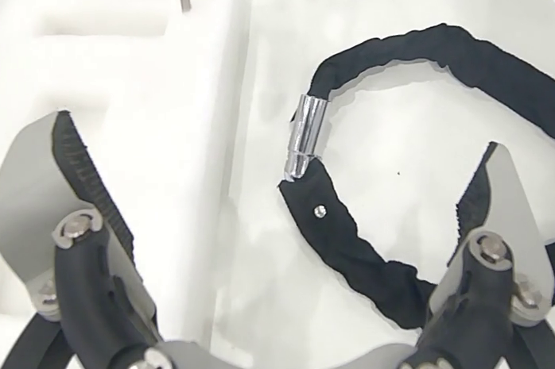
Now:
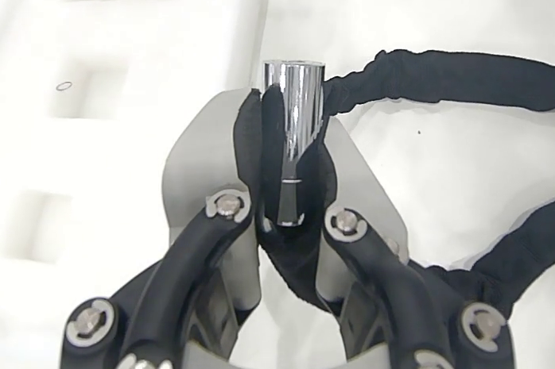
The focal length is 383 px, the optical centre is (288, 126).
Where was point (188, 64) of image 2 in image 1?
[171, 106]
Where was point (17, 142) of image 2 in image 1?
out of view
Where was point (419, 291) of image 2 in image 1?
on the gripper
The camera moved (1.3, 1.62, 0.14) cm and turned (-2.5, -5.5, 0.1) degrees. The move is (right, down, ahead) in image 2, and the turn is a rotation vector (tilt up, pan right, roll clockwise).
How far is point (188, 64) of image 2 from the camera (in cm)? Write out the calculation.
Same point in image 1: (171, 106)
Lens distortion: small
Corrected for the turn = (171, 106) rotated by (2.5, 5.5, -0.1) degrees = (210, 90)
Parallax in y = 90 − 64 = 26 px
Pixels from centre = 90 − 126 = -36 px
Depth = (focal length × move down − pixels from centre × move ahead) ÷ parallax = (383 × 1.62 − (-36) × 0.14) ÷ 26 = (620.46 − (-5.04)) ÷ 26 = 625.5 ÷ 26 = 24.1 cm
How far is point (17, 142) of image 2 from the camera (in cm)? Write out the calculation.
Same point in image 1: out of view, so can't triangulate
Estimated depth ≈ 24.0 cm
